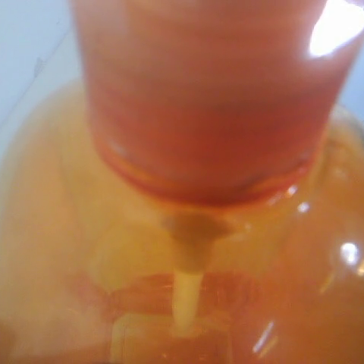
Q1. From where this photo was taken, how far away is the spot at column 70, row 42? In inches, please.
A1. 17.2 in

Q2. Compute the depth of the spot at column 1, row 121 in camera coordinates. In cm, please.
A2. 41.6 cm

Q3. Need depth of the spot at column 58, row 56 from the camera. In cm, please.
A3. 43.4 cm

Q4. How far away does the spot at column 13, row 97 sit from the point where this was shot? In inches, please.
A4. 16.5 in

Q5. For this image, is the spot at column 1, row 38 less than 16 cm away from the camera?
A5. No

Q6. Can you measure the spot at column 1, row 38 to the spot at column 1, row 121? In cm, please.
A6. 8.8 cm

